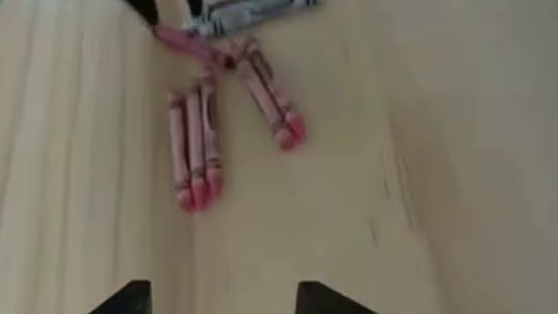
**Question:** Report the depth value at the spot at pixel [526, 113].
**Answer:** 27.4 centimetres

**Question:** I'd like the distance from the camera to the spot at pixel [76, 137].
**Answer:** 36.2 centimetres

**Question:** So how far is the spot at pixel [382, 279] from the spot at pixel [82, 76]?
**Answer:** 26.4 centimetres

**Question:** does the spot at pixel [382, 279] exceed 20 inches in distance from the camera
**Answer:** no

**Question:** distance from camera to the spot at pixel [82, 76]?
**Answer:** 39.4 centimetres

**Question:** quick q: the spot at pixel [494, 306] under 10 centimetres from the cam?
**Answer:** no

